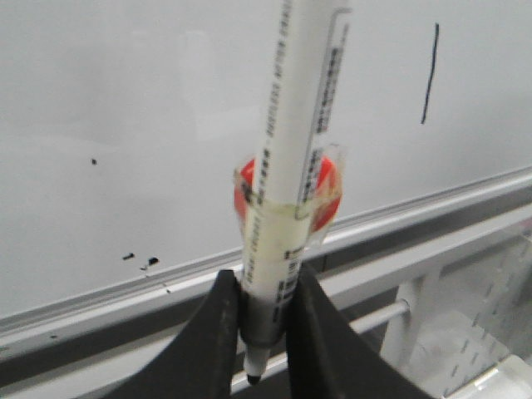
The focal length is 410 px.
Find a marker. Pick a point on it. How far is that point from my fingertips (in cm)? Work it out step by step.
Where the fingertips would meet: pixel (264, 299), depth ~ 11.6 cm
Marker: pixel (312, 27), depth ~ 7.2 cm
Ahead = object depth - fingertip depth = 7.2 - 11.6 = -4.4 cm
Right of the fingertips ~ 0.9 cm
Down from the fingertips ~ -6.0 cm
Straight-line distance = sqrt(ahead**2 + right**2 + down**2) = sqrt((-4.4)**2 + 0.9**2 + (-6.0)**2) = 7.5 cm
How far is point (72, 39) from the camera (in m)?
0.134
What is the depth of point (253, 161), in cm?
10.4
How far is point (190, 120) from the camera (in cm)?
16.8
